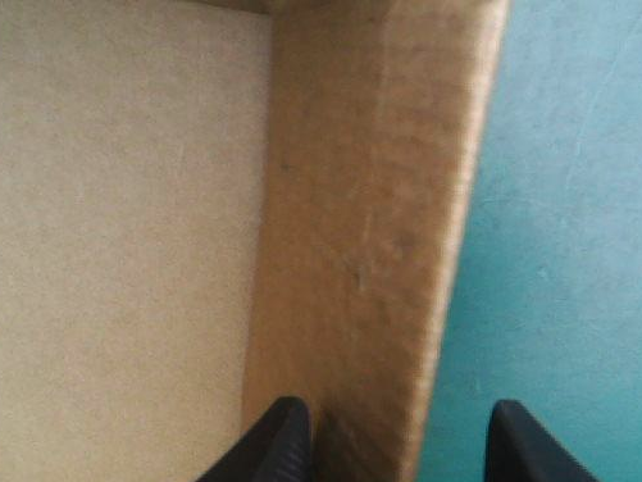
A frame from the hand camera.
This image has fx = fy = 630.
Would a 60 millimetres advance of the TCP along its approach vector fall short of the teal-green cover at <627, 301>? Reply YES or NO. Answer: YES
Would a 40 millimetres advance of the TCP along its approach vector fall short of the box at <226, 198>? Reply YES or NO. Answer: YES
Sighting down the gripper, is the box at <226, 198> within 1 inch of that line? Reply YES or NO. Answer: NO
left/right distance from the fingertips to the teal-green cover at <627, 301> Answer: 7.0 centimetres to the right
